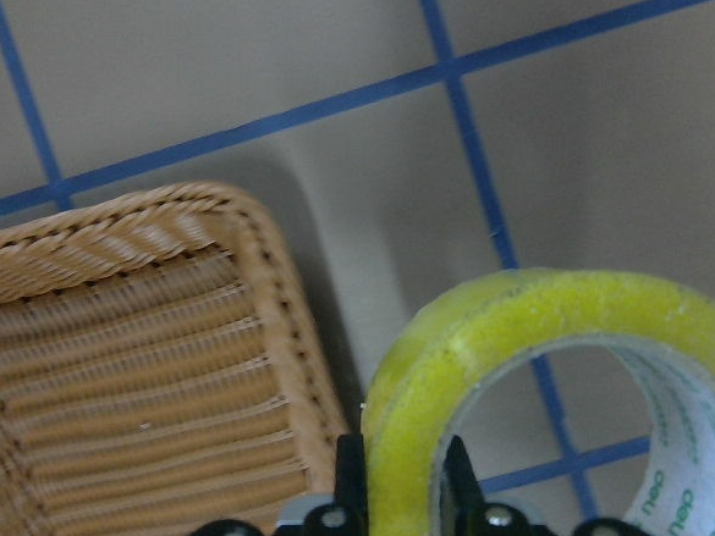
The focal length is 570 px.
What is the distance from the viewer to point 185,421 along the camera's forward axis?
1.080 ft

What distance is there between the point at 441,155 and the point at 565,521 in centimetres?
23.0

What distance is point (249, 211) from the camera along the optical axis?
0.288 metres

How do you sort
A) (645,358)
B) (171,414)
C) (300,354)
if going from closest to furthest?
(645,358), (300,354), (171,414)

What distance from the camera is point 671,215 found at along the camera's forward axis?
1.036 feet

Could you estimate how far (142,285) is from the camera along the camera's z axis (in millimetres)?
323

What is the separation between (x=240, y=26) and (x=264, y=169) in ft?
0.263

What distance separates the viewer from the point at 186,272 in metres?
0.322

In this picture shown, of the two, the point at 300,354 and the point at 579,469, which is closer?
the point at 300,354

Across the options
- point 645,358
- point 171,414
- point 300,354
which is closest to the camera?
point 645,358

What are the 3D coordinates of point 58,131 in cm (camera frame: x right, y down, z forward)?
(-17.5, -8.0, 33.0)

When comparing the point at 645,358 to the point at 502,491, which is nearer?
the point at 645,358

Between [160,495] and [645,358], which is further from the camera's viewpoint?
[160,495]

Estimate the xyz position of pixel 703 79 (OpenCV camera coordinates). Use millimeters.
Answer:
(187, -102, 307)

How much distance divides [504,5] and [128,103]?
21.7cm

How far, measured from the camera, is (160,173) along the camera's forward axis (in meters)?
0.330

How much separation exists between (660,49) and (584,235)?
107 millimetres

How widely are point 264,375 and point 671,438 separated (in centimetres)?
20.9

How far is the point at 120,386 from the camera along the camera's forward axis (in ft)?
1.083

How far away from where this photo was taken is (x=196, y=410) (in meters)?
0.328

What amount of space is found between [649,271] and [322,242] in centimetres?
18.6

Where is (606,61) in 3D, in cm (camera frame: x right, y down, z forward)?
(13.5, -11.2, 30.8)

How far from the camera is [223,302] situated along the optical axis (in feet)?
1.058
